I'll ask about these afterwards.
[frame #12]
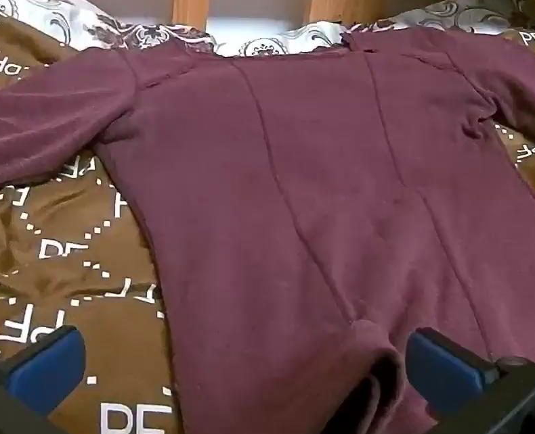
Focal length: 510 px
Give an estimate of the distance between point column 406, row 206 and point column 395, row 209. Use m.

about 0.011 meters

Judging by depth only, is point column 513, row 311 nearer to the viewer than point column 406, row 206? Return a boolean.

true

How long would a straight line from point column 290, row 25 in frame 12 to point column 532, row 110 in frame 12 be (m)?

about 0.363 meters

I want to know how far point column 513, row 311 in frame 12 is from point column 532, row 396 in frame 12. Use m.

about 0.256 meters

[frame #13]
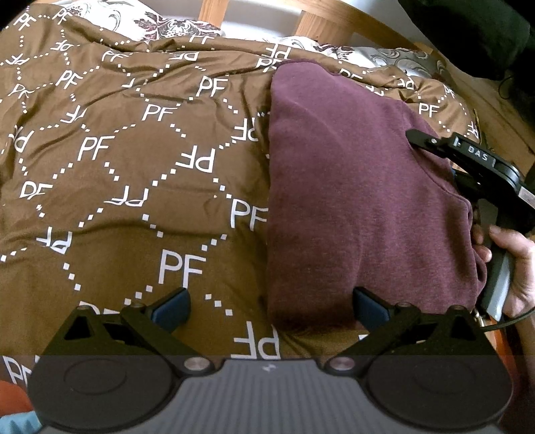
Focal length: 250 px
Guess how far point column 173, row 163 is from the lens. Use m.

about 0.192 meters

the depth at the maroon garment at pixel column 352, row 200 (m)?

about 0.166 meters

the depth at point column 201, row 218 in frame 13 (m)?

about 0.181 meters

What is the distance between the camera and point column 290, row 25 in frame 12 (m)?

about 0.674 meters

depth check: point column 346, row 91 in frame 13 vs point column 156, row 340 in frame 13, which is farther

point column 346, row 91 in frame 13

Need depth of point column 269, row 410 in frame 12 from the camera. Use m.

about 0.212 meters

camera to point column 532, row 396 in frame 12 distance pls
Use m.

about 0.077 meters

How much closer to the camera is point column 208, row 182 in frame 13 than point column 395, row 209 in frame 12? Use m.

0.183 meters

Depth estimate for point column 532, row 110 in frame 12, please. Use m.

about 0.455 meters

